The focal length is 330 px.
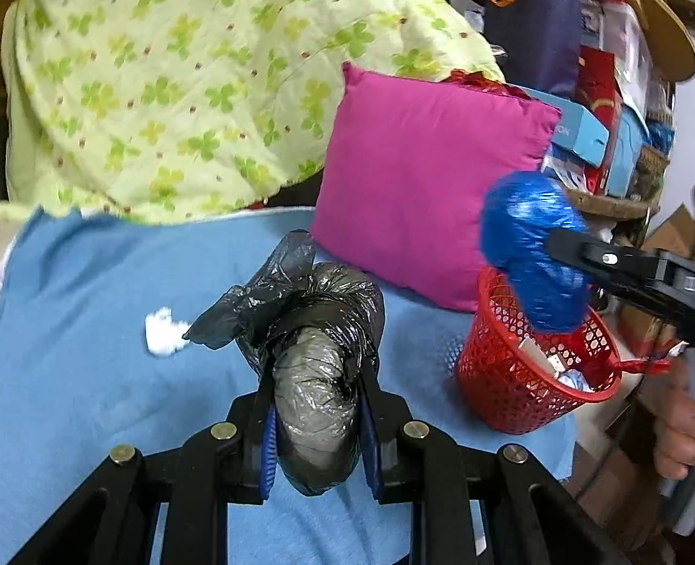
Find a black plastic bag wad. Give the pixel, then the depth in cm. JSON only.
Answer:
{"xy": [314, 365], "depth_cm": 9.8}

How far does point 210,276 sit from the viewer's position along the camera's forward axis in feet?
1.817

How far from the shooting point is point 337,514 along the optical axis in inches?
9.92

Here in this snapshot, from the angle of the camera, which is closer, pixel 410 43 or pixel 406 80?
pixel 406 80

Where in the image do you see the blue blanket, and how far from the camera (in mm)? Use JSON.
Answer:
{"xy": [71, 397], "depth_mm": 287}

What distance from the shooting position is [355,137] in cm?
52.7

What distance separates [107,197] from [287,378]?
0.902 metres

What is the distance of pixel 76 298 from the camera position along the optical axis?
1.420 feet

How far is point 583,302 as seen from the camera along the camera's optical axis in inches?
6.08

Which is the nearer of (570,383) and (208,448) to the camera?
(208,448)

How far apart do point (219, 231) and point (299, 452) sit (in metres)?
0.698

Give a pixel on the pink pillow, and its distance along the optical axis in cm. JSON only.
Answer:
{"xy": [423, 180], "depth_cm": 47.3}

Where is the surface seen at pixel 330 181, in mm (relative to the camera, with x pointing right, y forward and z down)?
(-29, 589, -185)

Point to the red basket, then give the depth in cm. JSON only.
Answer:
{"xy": [503, 397], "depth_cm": 33.4}

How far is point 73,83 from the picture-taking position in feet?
1.900

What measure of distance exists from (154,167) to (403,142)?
68.3cm

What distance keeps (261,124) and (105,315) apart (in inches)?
28.24

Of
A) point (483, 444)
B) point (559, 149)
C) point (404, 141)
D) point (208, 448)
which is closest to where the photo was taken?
point (208, 448)

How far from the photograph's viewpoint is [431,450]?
72mm

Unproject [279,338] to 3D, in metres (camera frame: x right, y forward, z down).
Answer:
(-0.023, 0.109, 0.019)

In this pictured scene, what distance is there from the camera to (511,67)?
0.628m
